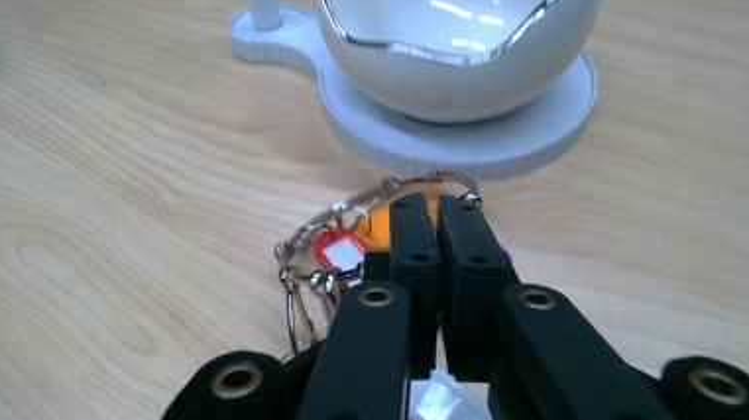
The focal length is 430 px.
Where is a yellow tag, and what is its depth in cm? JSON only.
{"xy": [374, 224], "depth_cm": 20.7}
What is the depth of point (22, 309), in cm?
18.9
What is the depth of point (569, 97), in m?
0.24
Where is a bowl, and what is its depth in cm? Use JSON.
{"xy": [441, 69], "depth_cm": 17.5}
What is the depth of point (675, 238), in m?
0.20
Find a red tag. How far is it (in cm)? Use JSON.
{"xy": [337, 246], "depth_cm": 19.6}
